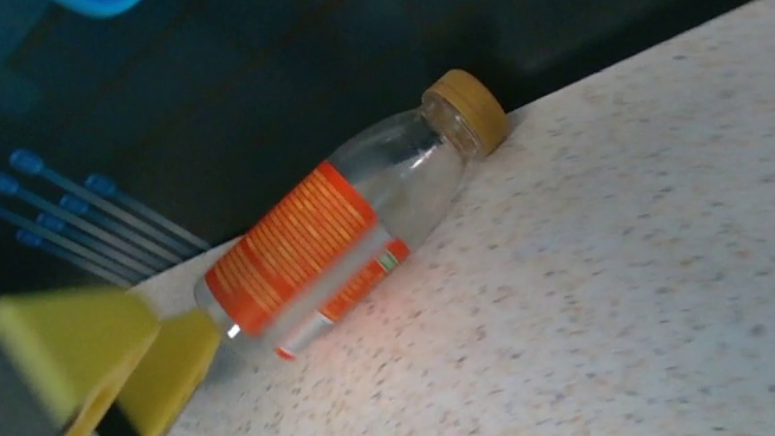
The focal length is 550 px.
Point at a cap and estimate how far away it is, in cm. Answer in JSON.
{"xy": [456, 86], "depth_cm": 23.8}
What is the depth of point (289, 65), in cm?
26.1
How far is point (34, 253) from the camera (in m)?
0.427
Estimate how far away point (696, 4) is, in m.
0.223
